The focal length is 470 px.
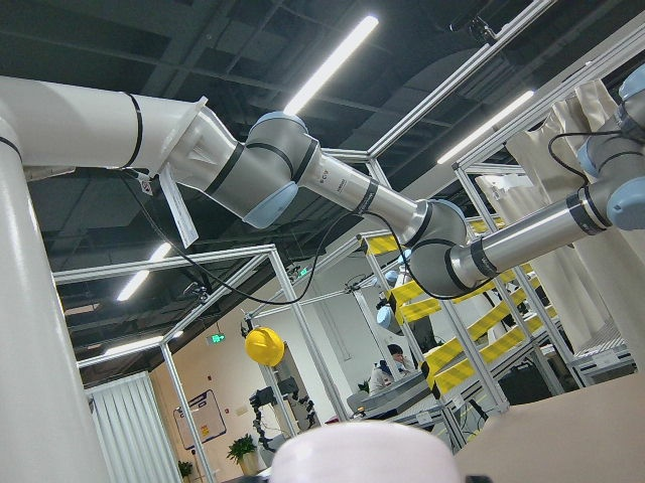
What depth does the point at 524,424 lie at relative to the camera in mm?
1153

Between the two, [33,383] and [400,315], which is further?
[400,315]

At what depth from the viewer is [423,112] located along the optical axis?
4.683ft

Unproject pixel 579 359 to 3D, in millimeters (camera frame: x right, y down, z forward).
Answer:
(974, 456, 1768)

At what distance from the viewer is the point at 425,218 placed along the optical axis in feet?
3.203

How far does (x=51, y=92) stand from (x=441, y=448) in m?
0.681

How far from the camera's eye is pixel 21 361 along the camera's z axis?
49.0 centimetres

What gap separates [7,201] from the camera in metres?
0.551

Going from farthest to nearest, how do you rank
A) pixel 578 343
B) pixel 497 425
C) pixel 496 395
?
pixel 578 343 → pixel 496 395 → pixel 497 425

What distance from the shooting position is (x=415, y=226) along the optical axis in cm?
98.7

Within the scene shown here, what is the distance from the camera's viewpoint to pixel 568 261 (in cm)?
223.7

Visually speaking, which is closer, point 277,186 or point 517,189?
point 277,186

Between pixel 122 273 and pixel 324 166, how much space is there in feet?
2.911

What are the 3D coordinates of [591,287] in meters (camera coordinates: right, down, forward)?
(1.293, 0.229, 2.252)

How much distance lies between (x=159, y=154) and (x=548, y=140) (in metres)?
1.530

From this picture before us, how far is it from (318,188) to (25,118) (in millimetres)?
533

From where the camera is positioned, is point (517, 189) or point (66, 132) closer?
point (66, 132)

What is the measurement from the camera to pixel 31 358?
19.50 inches

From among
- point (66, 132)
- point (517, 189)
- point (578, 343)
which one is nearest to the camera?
point (66, 132)

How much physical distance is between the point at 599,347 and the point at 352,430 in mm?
1913

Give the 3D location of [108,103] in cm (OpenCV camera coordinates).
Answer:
(-32.5, -20.7, 70.4)

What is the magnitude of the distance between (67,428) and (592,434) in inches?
35.05

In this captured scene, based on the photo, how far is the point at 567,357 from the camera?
1.791 metres
